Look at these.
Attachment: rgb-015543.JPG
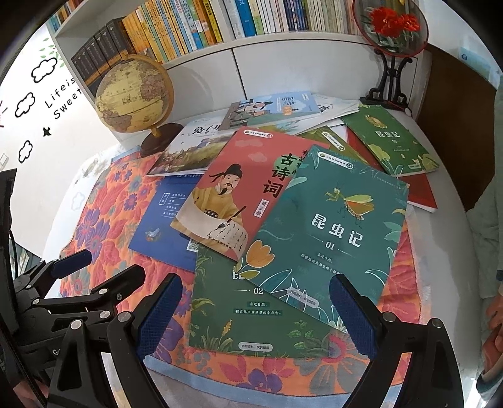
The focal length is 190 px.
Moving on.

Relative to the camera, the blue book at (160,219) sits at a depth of 303 mm.
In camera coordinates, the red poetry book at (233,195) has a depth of 274 mm.
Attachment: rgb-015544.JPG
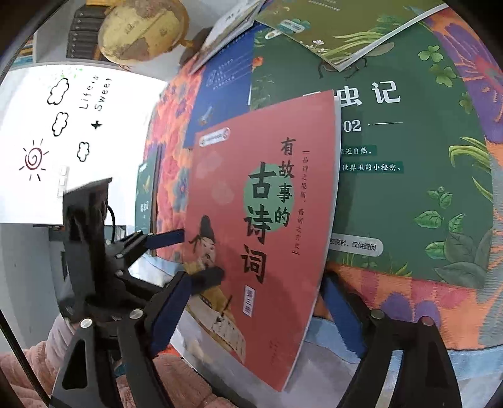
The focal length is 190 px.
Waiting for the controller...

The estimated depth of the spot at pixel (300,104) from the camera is 112 mm.
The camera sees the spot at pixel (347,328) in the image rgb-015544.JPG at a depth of 72 mm.
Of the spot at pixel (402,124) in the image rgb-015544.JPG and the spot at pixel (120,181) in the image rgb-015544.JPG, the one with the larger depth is the spot at pixel (120,181) in the image rgb-015544.JPG.
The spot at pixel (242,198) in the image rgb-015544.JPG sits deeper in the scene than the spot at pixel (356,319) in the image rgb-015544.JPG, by 84 mm.
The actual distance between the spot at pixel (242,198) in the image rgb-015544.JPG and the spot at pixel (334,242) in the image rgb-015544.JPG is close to 79 mm.
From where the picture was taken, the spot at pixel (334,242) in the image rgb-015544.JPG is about 104 mm away.
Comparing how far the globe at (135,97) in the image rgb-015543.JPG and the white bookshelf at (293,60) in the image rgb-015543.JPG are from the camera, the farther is the white bookshelf.
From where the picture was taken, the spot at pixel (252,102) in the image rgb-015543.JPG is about 440 mm away.
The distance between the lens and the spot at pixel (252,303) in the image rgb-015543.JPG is 214 mm.
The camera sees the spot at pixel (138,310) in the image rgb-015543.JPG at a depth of 73 mm.
